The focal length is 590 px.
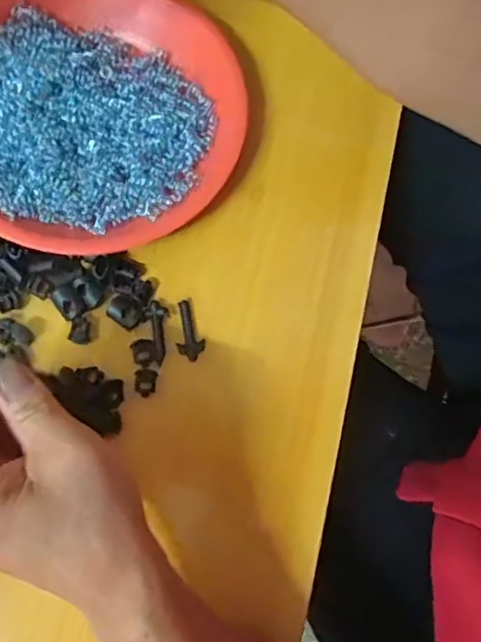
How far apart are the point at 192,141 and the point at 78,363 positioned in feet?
0.500

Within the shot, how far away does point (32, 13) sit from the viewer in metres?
0.365

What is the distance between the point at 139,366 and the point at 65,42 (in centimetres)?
21.2

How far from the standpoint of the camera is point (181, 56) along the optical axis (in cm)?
38.5

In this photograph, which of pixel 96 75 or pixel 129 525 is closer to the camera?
pixel 129 525

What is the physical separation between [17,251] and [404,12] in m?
0.240

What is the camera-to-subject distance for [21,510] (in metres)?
0.218

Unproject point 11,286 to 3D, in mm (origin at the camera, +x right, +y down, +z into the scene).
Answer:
(-136, -20, 345)

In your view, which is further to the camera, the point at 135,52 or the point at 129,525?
the point at 135,52

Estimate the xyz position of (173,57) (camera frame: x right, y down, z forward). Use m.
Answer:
(-0.045, -0.177, 0.387)

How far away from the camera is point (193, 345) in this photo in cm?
34.9

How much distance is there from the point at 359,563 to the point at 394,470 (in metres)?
0.067

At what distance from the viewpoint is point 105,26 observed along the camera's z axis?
0.386 meters

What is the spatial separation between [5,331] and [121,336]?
0.068 m

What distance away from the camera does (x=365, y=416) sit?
0.425 metres

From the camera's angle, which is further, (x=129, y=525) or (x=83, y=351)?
(x=83, y=351)

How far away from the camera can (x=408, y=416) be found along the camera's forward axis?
16.96 inches

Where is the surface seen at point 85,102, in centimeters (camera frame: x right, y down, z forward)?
(-9.6, -13.6, 35.6)

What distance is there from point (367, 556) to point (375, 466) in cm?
5.9

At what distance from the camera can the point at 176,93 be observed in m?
0.378

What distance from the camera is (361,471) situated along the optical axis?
16.66 inches

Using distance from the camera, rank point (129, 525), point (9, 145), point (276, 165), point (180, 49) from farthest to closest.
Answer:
point (276, 165), point (180, 49), point (9, 145), point (129, 525)

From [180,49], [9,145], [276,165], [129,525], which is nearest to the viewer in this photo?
[129,525]
